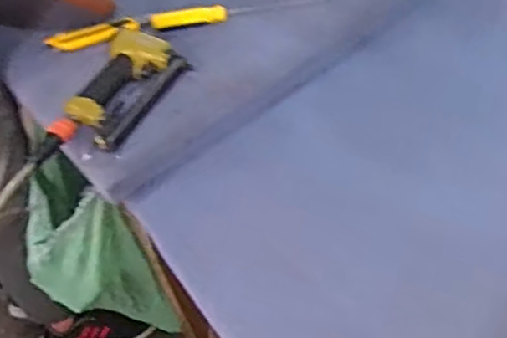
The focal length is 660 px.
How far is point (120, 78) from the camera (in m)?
0.903
